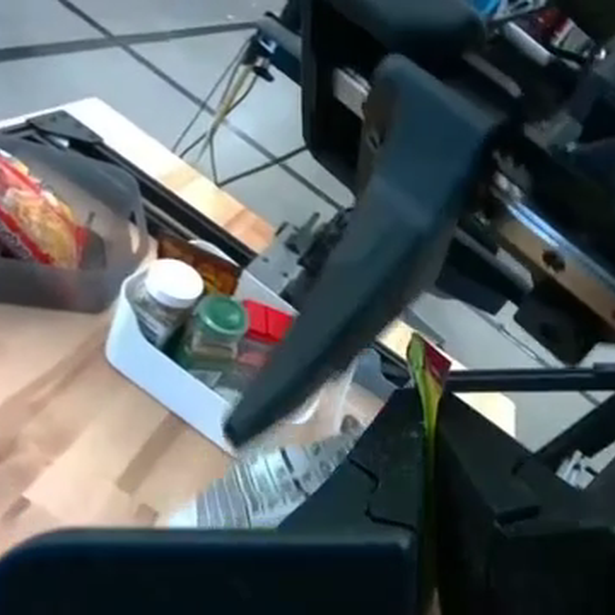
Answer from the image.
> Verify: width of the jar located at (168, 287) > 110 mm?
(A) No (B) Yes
A
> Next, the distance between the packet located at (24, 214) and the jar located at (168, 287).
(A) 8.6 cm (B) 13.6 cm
B
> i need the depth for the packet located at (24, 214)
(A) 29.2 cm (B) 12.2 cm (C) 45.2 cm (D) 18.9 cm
C
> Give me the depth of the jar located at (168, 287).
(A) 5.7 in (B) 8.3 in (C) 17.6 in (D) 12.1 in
C
